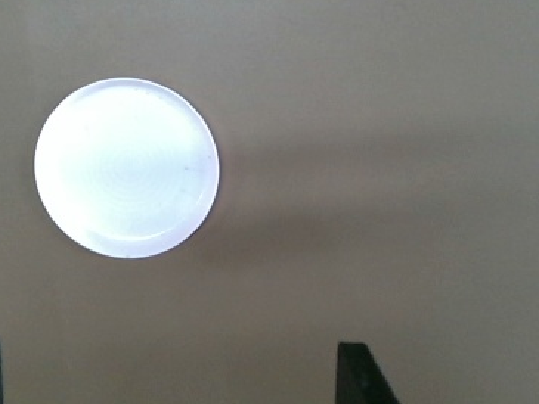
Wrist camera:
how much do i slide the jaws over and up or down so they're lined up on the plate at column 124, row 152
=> left by 7.4 cm and up by 0.5 cm
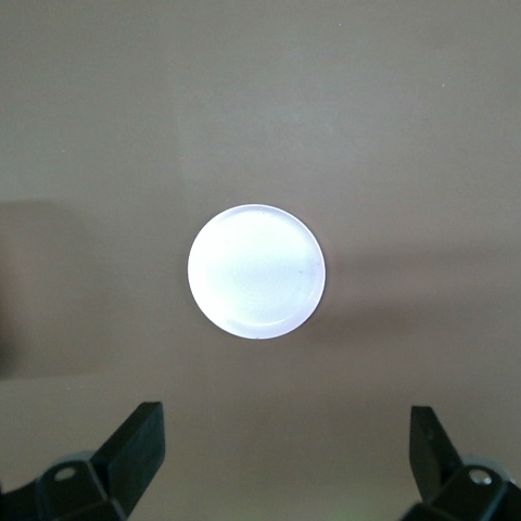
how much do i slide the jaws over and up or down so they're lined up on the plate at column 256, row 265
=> left by 7.0 cm and up by 0.8 cm
